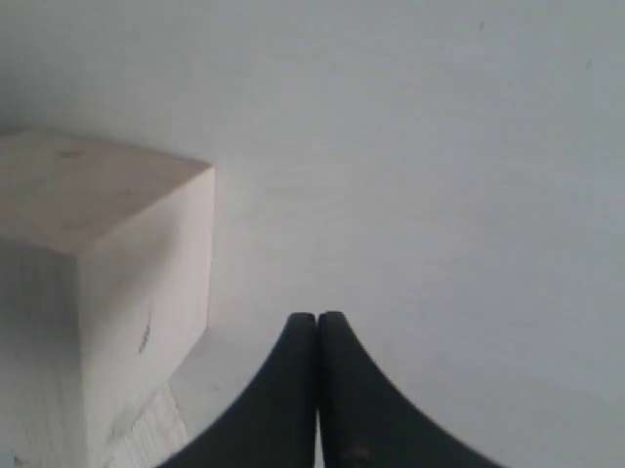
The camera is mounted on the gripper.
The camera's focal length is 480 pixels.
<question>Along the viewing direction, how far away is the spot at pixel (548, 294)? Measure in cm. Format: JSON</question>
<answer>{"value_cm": 16.7}</answer>
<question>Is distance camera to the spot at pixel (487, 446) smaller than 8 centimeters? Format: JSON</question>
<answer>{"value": false}</answer>
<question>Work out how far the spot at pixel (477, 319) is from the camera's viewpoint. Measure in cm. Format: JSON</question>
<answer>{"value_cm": 17.7}</answer>
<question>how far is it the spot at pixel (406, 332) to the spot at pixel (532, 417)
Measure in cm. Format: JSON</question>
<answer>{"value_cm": 5.8}</answer>
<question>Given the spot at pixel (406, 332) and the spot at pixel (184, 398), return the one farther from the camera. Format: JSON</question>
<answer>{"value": "spot at pixel (184, 398)"}</answer>
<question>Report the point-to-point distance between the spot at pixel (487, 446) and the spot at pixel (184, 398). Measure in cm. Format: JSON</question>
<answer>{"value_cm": 13.7}</answer>
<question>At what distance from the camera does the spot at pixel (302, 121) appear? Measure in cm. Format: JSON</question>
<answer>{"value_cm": 16.7}</answer>
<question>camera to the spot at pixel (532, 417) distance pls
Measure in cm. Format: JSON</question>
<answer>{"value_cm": 18.7}</answer>
